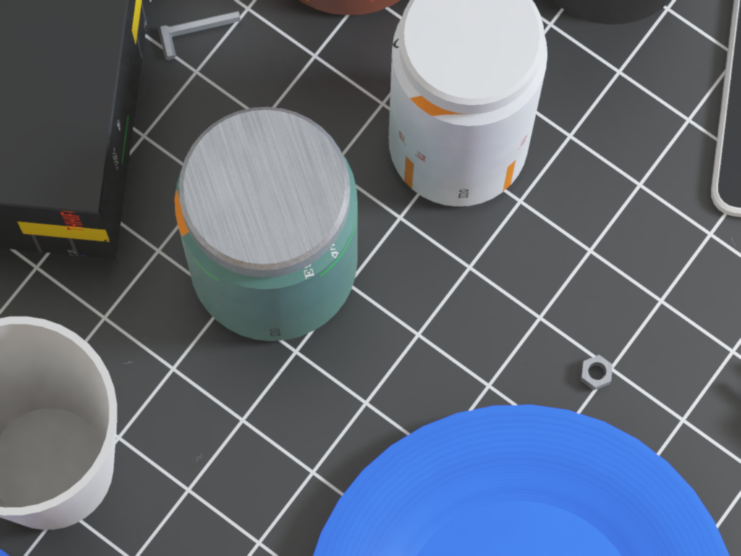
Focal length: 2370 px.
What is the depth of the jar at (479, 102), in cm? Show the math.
True size ≈ 6.3 cm
Edge pixels: (390, 99), (537, 104)
Size in pixels = √((537 − 390)² + (104 − 99)²) = 147 px
Depth = focal length × true size ÷ size in pixels = 2370 × 6.3 ÷ 147 = 101.6 cm
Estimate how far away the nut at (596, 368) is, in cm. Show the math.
True size ≈ 1.6 cm
Edge pixels: (594, 389), (598, 355)
Size in pixels = √((598 − 594)² + (389 − 355)²) = 34 px
Depth = focal length × true size ÷ size in pixels = 2370 × 1.6 ÷ 34 = 111.5 cm
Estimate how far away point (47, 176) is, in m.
1.00
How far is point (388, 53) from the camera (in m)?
1.09
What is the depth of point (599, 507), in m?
1.03
